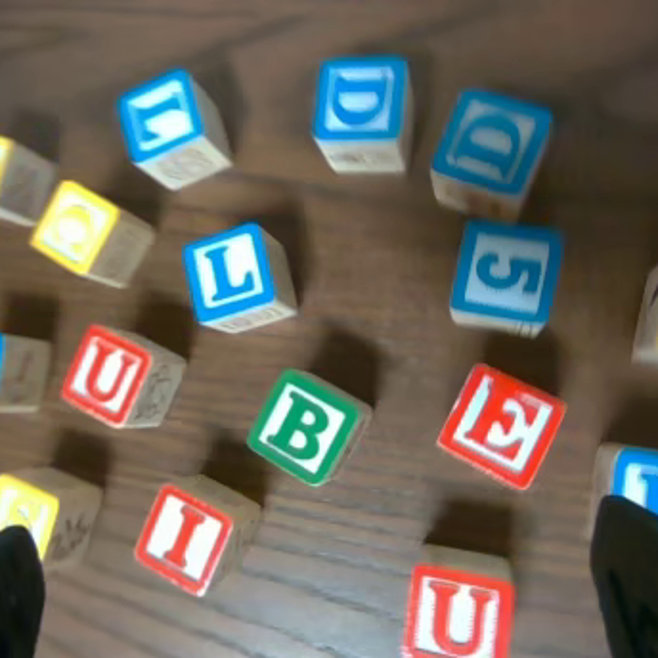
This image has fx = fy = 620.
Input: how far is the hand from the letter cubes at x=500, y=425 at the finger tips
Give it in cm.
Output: Distance is 11.4 cm.
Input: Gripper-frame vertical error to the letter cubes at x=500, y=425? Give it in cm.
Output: Move the gripper 3.1 cm down.
